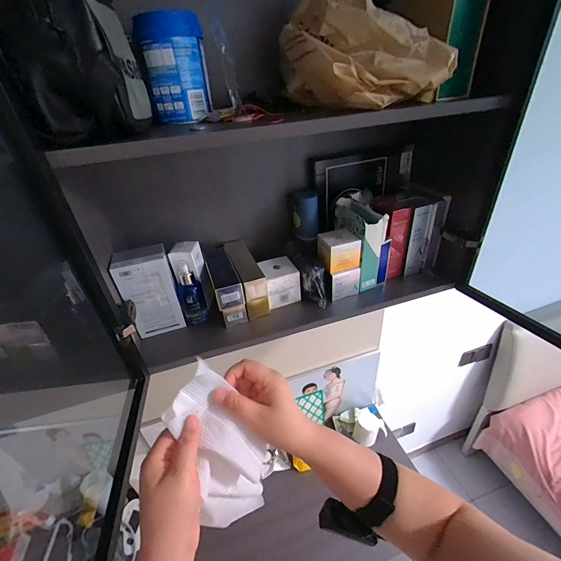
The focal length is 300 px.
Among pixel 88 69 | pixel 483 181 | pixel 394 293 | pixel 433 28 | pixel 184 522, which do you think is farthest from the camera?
pixel 394 293

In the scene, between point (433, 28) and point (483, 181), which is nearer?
point (433, 28)

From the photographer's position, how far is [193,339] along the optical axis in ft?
2.10

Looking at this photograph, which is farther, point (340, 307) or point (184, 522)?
point (340, 307)

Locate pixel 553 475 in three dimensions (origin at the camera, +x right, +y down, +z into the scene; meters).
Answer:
(1.265, 0.906, 1.391)

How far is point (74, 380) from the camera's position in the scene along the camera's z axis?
575 mm

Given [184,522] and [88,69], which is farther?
[88,69]

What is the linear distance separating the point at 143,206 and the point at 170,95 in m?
0.25

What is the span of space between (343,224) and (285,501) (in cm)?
97.5

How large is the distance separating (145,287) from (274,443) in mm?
362

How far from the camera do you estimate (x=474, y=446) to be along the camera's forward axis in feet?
5.97

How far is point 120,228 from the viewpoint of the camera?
0.61 m

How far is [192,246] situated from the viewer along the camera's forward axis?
0.61 meters

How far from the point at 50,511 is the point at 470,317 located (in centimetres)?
186.5

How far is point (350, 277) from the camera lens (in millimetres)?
656

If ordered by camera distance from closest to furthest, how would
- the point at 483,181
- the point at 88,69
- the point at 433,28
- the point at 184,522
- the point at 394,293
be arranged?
the point at 184,522 → the point at 88,69 → the point at 433,28 → the point at 483,181 → the point at 394,293

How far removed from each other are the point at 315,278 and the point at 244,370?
0.31m

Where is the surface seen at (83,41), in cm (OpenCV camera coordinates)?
(-19.7, -23.9, 30.0)

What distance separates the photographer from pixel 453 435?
1.85 meters

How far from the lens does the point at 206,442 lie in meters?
0.32

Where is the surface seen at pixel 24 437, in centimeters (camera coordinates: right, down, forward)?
(-104.7, 64.3, 122.6)

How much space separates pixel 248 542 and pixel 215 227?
3.389 ft

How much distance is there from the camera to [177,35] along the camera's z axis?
0.44m
